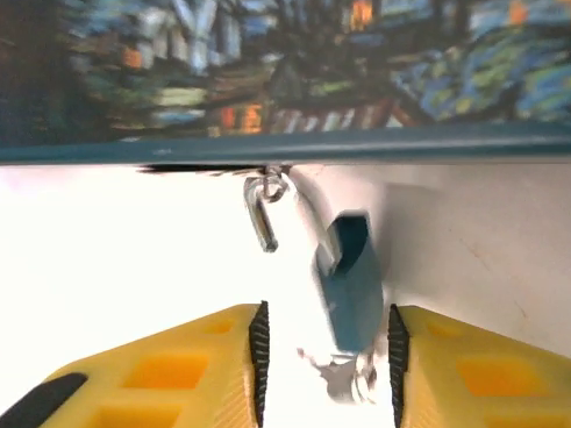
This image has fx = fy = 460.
how far should the hand go to the side and up or down to be in front of the padlock near 349,293
Give it in mm. Return JSON. Use signs: + is left and up.
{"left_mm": -4, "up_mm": 3}
Could you estimate how far the padlock near 349,293 is from the camera (mm)? Return JSON.
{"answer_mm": 99}
